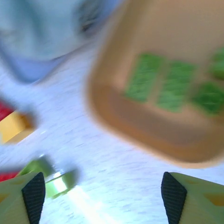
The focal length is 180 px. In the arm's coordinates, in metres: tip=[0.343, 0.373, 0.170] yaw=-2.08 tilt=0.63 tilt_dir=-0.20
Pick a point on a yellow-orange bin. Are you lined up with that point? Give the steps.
Yellow-orange bin: pixel (146, 135)
Going straight down, the gripper lands at: (128, 154)
Offset right in the picture ≈ 0.025 m
Offset up in the picture ≈ 0.025 m
Picture right, in the arm's axes = (cos(yaw), sin(yaw)) = (cos(-2.08), sin(-2.08)) = (-0.487, -0.873)
Picture up, in the arm's axes = (-sin(yaw), cos(yaw)) = (0.873, -0.487)
Move = offset right × picture right + offset up × picture up = 0.025 × (-0.487, -0.873) + 0.025 × (0.873, -0.487) = (0.010, -0.034) m
New position = tip + move = (0.343, 0.373) + (0.010, -0.034) = (0.353, 0.339) m
Distance to move = √(0.010² + (-0.034)²) = 0.035 m
Lined up (within 0.02 m)? 0.035 ≥ 0.02, so no
